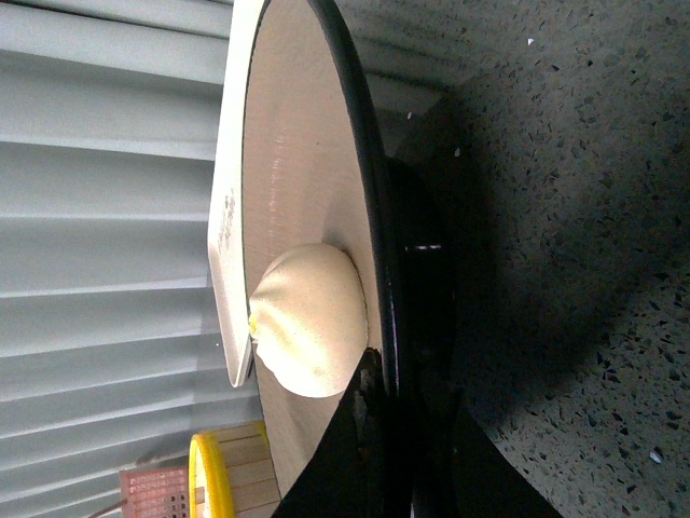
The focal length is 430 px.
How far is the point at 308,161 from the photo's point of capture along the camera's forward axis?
0.19 metres

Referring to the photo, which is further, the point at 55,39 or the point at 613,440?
the point at 55,39

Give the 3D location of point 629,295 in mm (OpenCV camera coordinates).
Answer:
(69, 8, 103)

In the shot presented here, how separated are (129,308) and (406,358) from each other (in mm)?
821

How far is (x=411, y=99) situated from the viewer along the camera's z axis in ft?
0.60

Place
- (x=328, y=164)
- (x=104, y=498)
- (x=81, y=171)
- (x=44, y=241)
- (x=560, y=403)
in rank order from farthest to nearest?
1. (x=104, y=498)
2. (x=44, y=241)
3. (x=81, y=171)
4. (x=328, y=164)
5. (x=560, y=403)

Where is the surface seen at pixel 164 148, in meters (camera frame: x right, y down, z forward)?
(-0.243, -0.156, 0.574)

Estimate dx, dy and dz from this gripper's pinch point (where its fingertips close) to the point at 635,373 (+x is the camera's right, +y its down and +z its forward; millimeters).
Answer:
(62, 4, 2)

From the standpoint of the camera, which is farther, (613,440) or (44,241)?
(44,241)

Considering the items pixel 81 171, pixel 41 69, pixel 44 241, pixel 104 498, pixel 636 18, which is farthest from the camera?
pixel 104 498

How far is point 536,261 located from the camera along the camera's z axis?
12.8 cm

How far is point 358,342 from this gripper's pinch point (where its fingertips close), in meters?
0.05

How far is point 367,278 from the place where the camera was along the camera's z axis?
0.520ft

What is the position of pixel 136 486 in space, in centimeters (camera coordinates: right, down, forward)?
(-53.5, 56.8, 108.8)

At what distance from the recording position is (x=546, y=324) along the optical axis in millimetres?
126

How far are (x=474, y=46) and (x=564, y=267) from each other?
84mm

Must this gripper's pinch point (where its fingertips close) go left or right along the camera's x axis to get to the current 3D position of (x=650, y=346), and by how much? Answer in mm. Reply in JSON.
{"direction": "right", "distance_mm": 64}

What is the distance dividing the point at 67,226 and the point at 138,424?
24.29 inches

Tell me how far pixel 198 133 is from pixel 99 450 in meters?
0.93

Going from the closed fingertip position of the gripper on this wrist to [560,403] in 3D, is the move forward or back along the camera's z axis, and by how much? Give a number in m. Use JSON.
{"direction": "forward", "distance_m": 0.021}

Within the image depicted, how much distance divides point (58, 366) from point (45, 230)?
311mm

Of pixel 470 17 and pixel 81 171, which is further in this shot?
pixel 81 171

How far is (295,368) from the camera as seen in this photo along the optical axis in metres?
0.15

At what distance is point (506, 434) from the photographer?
0.14m

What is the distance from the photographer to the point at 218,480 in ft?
0.97

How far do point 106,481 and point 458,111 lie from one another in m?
1.44

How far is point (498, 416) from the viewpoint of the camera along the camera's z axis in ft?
0.47
